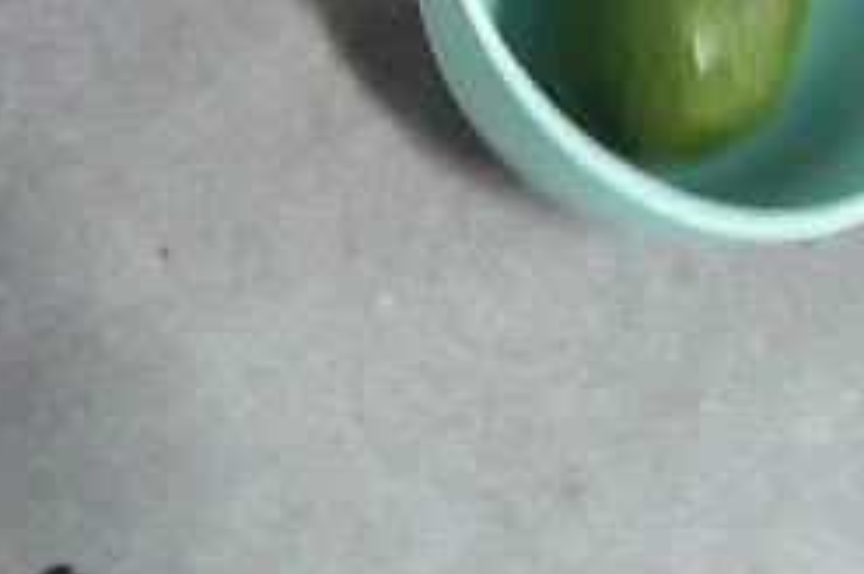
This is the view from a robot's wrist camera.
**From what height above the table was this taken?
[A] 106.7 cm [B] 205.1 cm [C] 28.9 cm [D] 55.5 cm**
C

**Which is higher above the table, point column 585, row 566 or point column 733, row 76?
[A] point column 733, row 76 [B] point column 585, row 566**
A

